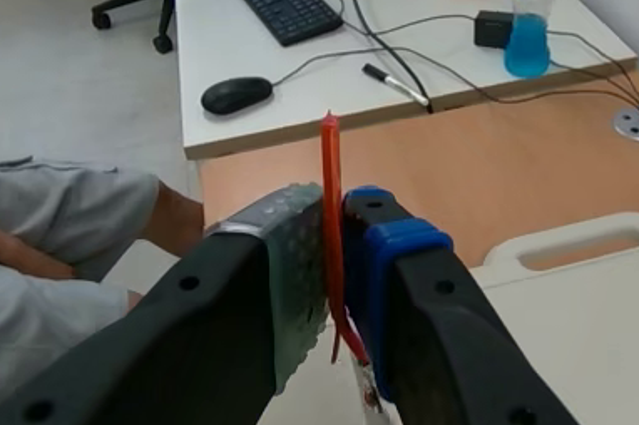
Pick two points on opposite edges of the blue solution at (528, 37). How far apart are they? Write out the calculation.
Physical size ≈ 9.1 cm
Edge pixels: (528, 15), (528, 77)
Size in the image = 77 - 15 = 62 px
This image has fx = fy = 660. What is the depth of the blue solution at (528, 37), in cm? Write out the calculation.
Depth = focal length * physical size / size in the image = 660 * 9.1 / 62 = 96.9 cm
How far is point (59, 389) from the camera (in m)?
0.07
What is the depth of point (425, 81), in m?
0.98
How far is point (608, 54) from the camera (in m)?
1.01
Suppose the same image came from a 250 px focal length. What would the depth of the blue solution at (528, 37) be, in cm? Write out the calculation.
Depth = focal length * physical size / size in the image = 250 * 9.1 / 62 = 36.7 cm
